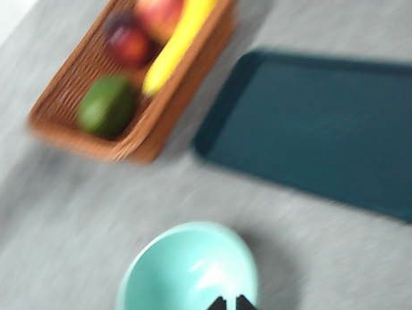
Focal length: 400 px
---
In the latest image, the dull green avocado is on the left.
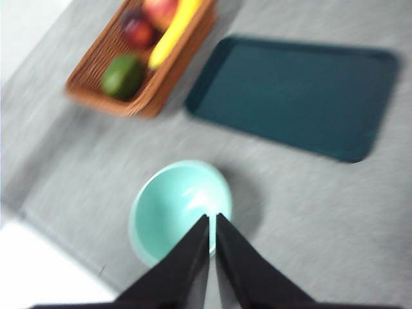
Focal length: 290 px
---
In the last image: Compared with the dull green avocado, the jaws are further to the right in the image.
